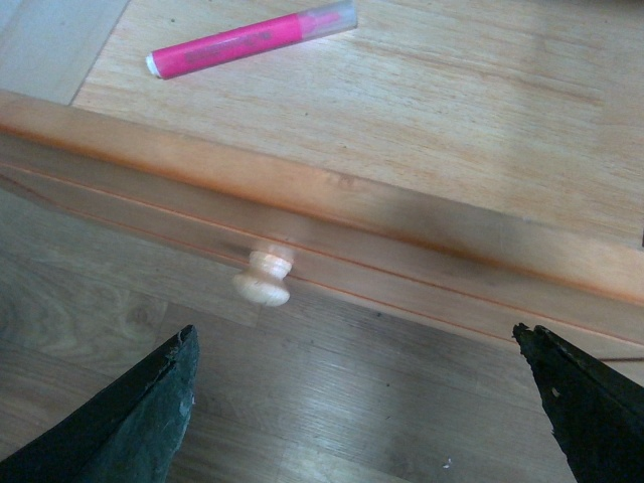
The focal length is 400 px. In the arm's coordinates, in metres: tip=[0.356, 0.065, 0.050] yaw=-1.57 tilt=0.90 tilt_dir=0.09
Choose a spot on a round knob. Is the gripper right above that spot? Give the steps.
Round knob: at (258, 284)
Where the gripper would land: (365, 389)
Error right in the picture ≈ -0.040 m
Error up in the picture ≈ 0.029 m
Picture right, in the arm's axes = (cos(yaw), sin(yaw)) = (cos(-1.57), sin(-1.57)) = (0.001, -1.000)
Picture up, in the arm's axes = (-sin(yaw), cos(yaw)) = (1.000, 0.001)
Move = error right × picture right + error up × picture up = -0.040 × (0.001, -1.000) + 0.029 × (1.000, 0.001) = (0.029, 0.040) m
Goal = tip + move = (0.356, 0.065) + (0.029, 0.040) = (0.385, 0.105) m
Length of the move = √(0.029² + 0.040²) = 0.049 m
Lined up (within 0.02 m)? 0.049 ≥ 0.02, so no
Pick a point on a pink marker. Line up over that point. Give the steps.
Pink marker: at (211, 50)
Where the gripper would land: (365, 389)
Error right in the picture ≈ -0.086 m
Error up in the picture ≈ 0.184 m
Picture right, in the arm's axes = (cos(yaw), sin(yaw)) = (cos(-1.57), sin(-1.57)) = (0.001, -1.000)
Picture up, in the arm's axes = (-sin(yaw), cos(yaw)) = (1.000, 0.001)
Move = error right × picture right + error up × picture up = -0.086 × (0.001, -1.000) + 0.184 × (1.000, 0.001) = (0.184, 0.086) m
Goal = tip + move = (0.356, 0.065) + (0.184, 0.086) = (0.540, 0.151) m
Length of the move = √(0.184² + 0.086²) = 0.203 m
Lined up to begin with (within 0.02 m)? 0.203 ≥ 0.02, so no
